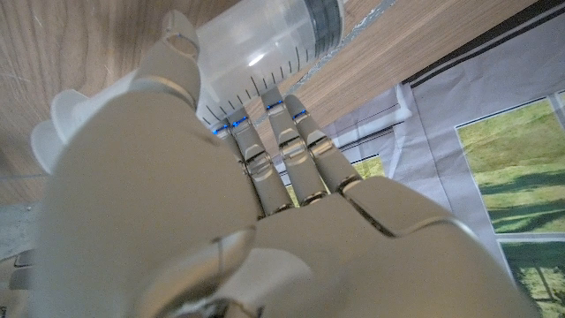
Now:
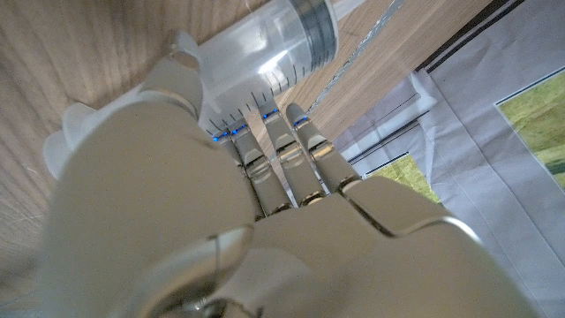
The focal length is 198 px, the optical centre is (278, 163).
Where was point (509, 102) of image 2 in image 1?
[465, 128]
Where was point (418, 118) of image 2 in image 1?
[393, 126]
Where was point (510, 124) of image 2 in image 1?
[462, 146]
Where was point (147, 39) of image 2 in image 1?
out of view
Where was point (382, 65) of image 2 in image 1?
[372, 62]
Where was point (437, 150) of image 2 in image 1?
[402, 157]
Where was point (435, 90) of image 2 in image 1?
[413, 104]
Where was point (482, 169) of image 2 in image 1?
[432, 180]
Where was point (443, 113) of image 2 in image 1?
[414, 126]
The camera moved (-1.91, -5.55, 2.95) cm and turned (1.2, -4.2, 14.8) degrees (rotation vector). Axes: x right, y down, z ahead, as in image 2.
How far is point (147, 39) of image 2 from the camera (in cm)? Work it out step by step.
Same point in image 1: out of view, so can't triangulate
Depth ≈ 11.1 cm
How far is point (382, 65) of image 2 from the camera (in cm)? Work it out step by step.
Same point in image 1: (372, 62)
Lens distortion: small, but non-square pixels can throw off triangulation
Depth ≈ 31.1 cm
